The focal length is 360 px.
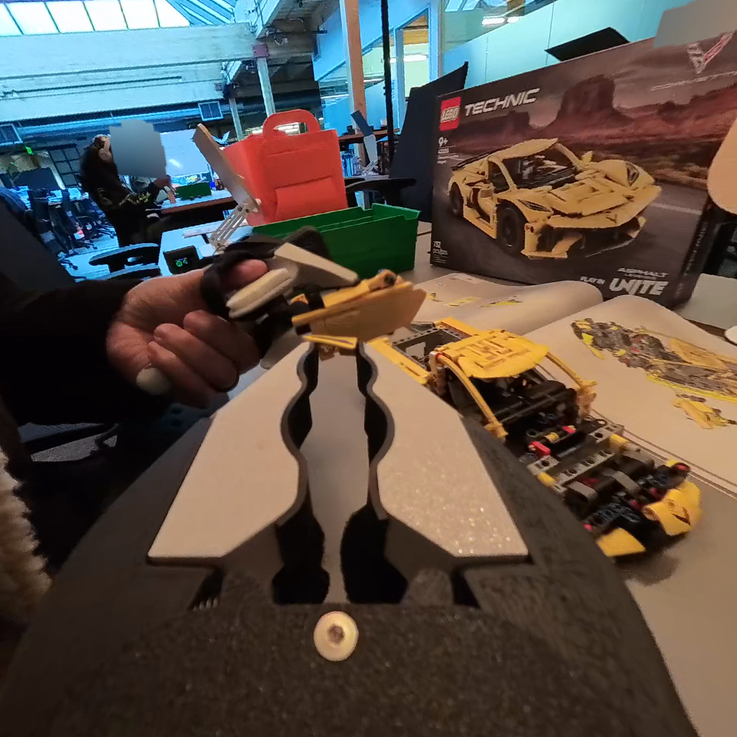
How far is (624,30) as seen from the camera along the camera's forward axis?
348.7 cm

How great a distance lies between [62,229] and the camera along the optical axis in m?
4.397

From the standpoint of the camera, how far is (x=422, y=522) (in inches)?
2.69

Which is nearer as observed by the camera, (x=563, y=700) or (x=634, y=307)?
(x=563, y=700)

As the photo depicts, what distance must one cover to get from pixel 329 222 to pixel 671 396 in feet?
2.273

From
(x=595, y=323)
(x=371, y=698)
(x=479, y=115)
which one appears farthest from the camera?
(x=479, y=115)

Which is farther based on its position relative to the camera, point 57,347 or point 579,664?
point 57,347

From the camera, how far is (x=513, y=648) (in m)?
0.048

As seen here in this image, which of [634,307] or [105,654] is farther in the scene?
[634,307]

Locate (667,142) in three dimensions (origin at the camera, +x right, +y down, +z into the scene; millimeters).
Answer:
(306, -232, 417)

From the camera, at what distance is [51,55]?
4.850m

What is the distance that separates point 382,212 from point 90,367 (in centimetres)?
67.4

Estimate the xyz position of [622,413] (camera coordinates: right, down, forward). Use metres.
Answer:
(0.200, 0.038, 0.308)

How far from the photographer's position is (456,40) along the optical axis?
5.191 m

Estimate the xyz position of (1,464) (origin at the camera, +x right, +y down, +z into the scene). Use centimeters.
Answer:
(-15.6, 4.1, 14.1)

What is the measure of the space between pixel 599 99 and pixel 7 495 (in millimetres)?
629

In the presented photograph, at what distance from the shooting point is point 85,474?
0.929 feet

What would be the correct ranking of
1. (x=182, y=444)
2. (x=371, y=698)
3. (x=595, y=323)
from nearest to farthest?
1. (x=371, y=698)
2. (x=182, y=444)
3. (x=595, y=323)

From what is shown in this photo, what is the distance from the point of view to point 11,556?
148 mm

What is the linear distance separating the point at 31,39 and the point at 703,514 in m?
7.857

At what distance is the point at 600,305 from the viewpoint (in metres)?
0.424

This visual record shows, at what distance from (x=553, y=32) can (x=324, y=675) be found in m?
5.514

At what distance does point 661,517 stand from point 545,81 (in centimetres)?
52.5
